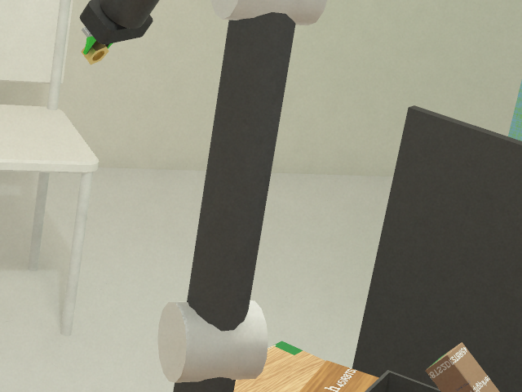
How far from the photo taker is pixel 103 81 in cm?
439.3

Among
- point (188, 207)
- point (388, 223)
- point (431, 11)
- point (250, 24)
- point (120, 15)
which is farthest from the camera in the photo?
point (431, 11)

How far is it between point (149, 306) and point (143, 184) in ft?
3.05

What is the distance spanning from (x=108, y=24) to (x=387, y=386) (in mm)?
601

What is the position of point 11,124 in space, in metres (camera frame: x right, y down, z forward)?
(-0.619, -0.177, 3.320)

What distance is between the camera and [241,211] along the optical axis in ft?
4.55

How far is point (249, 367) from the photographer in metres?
1.45

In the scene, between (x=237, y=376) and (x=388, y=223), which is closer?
(x=237, y=376)

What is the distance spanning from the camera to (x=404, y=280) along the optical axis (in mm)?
2046

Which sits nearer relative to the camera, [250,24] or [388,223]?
[250,24]

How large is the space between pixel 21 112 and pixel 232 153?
7.036 feet

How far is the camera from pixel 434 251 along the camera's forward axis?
6.585 ft

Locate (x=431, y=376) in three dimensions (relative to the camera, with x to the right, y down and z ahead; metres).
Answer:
(0.190, 0.201, 1.492)

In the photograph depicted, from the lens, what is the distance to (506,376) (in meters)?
1.98

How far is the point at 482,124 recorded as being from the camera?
5.01 metres

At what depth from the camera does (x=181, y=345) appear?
1.42 metres

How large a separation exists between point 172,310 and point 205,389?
93mm
